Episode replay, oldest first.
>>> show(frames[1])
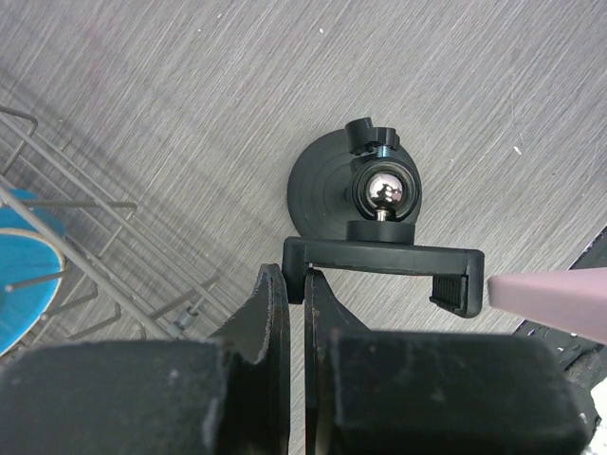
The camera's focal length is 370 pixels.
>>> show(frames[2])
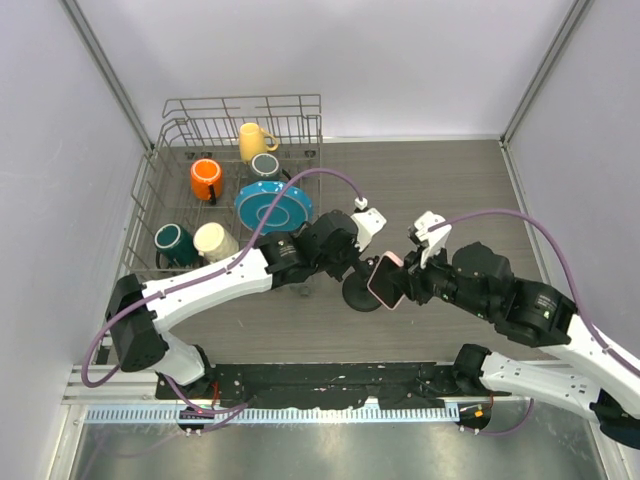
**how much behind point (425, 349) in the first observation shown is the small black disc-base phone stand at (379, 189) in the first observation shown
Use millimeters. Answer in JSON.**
{"result_mm": 109}

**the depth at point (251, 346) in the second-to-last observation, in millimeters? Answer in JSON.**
{"result_mm": 73}

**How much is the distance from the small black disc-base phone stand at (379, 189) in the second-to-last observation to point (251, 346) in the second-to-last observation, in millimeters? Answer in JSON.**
{"result_mm": 89}

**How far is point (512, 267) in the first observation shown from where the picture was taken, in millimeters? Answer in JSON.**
{"result_mm": 313}

